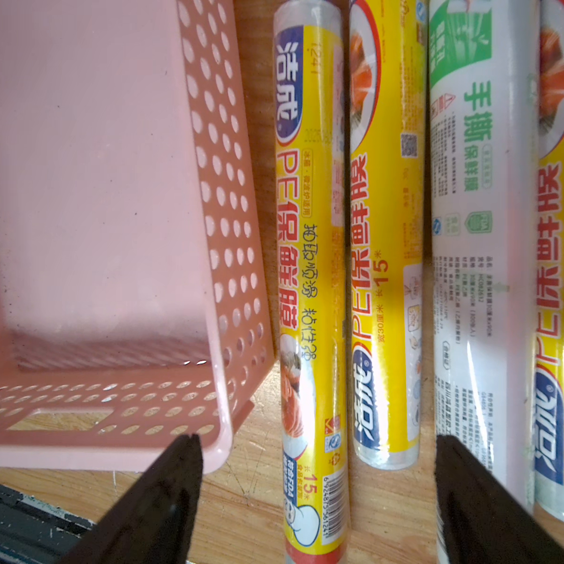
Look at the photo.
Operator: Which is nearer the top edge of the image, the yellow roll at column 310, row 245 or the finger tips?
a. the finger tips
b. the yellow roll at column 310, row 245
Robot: b.
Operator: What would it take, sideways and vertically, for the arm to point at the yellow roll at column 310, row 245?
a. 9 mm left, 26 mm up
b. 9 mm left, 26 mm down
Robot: a.
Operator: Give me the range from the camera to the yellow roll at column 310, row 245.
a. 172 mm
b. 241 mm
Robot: a.
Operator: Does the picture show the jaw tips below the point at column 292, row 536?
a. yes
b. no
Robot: b.
